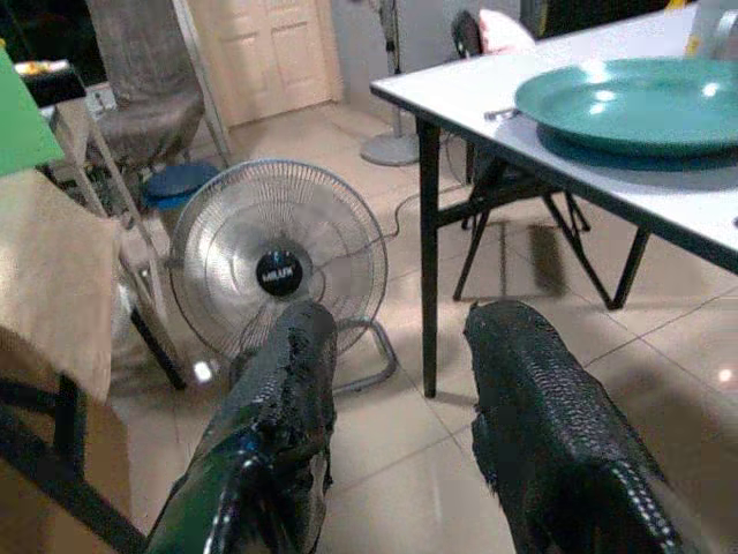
> What depth would a depth sensor at the camera report for pixel (679,339)? Tell me briefly.
Depth: 1.07 m.
> What's the depth of pixel (223,272) in this frame? Tell me briefly.
It's about 0.96 m away.
> Looking at this photo, is pixel (482,226) farther from the camera than pixel (499,487)? Yes or no?
Yes
> Taking depth into account, what's the distance between pixel (381,339) and pixel (499,487)? Tell me briefly.
Straight line: 1.10 m.
